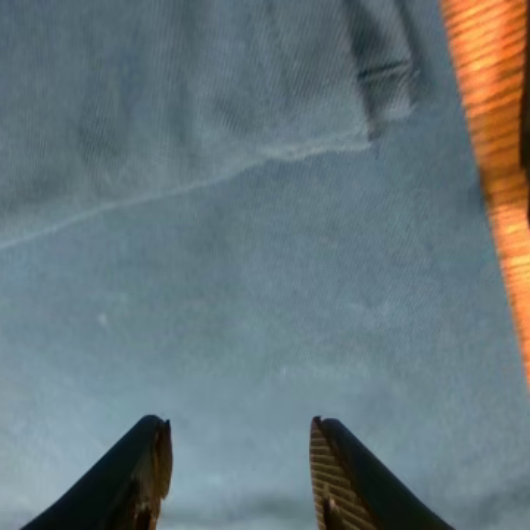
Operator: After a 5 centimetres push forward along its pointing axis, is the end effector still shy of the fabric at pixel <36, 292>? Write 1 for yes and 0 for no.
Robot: 1
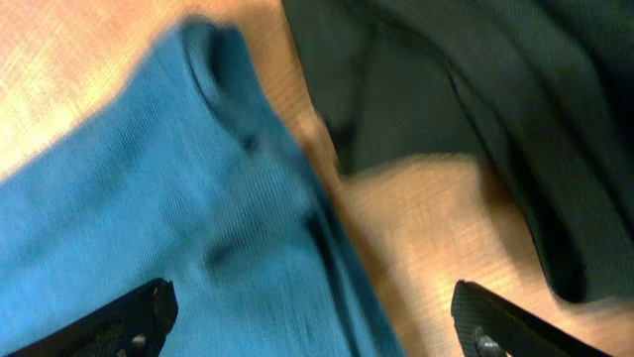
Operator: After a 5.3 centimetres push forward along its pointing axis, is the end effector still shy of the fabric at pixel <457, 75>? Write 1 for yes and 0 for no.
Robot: 0
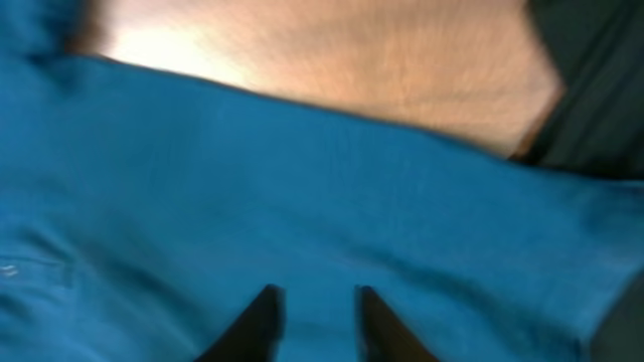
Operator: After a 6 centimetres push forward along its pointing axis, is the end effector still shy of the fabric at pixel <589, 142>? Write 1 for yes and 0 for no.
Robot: 1
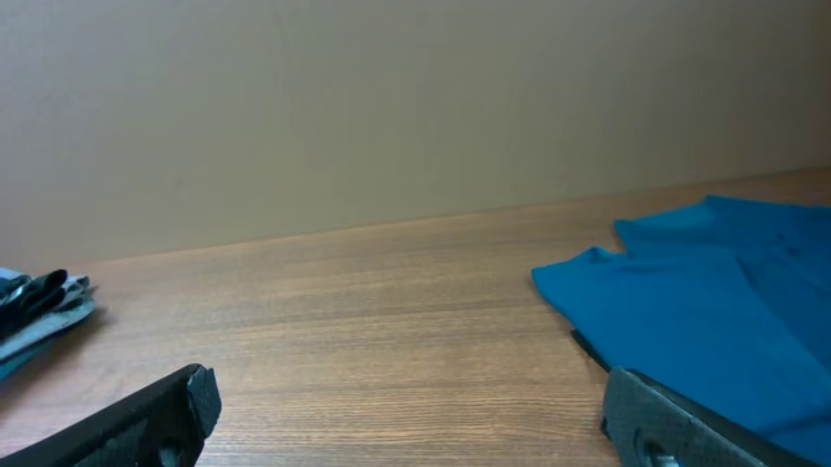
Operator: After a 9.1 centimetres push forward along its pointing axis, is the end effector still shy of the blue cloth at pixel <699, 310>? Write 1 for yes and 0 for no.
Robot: 1
